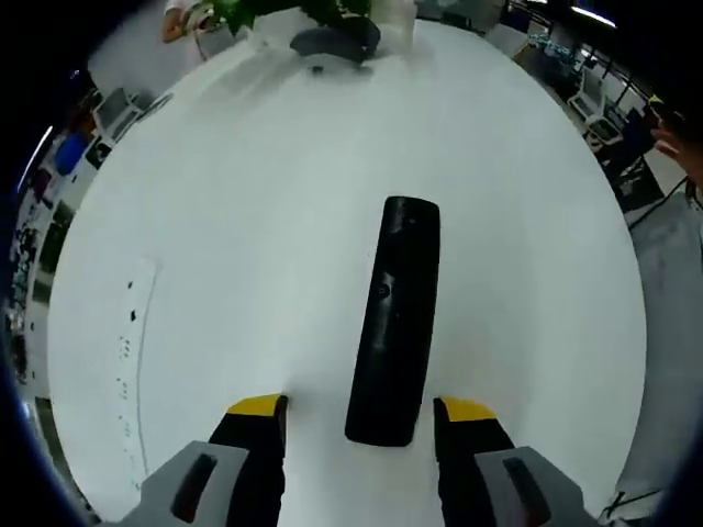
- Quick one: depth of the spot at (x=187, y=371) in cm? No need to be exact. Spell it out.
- Thirteen centimetres
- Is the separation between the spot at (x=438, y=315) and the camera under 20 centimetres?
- Yes
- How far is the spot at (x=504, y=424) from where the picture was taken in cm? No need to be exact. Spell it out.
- Twelve centimetres
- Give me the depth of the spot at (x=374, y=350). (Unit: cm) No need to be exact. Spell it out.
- Thirteen centimetres
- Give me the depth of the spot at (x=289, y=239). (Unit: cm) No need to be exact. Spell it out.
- Sixteen centimetres
